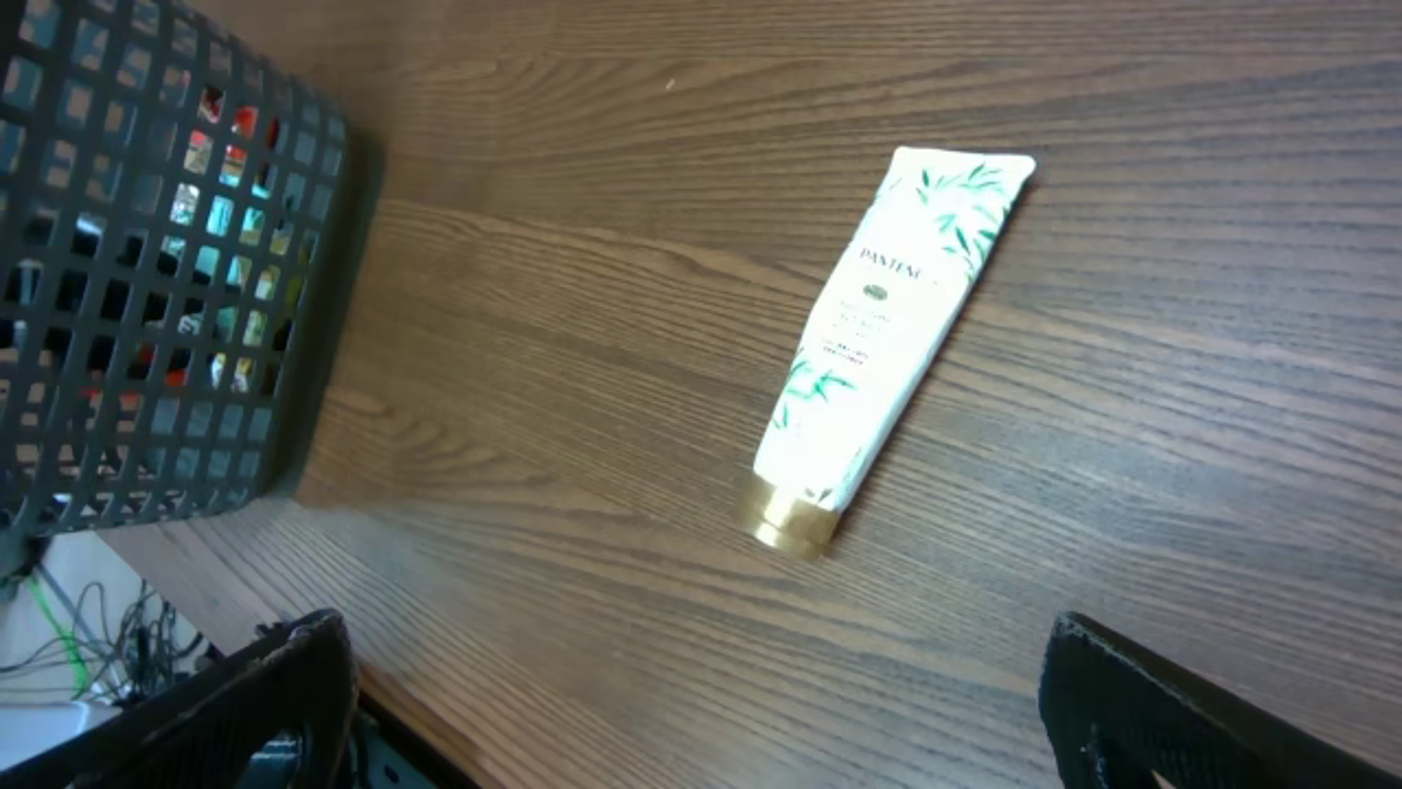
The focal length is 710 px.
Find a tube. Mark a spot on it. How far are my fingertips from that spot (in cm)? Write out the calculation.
Where the fingertips would meet: pixel (693, 652), depth ≈ 9.5 cm
Tube: pixel (908, 270), depth ≈ 33.5 cm
Forward = object depth - fingertip depth = 33.5 - 9.5 = 24.0 cm
Right of the fingertips ≈ 10.1 cm
Down from the fingertips ≈ -9.2 cm
Distance = √(forward² + right² + down²) = √(24.0² + 10.1² + (-9.2)²) = 27.6 cm
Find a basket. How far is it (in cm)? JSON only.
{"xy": [171, 150], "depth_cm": 46.3}
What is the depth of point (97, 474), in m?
0.469
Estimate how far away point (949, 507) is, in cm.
33.7
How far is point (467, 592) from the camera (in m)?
0.487
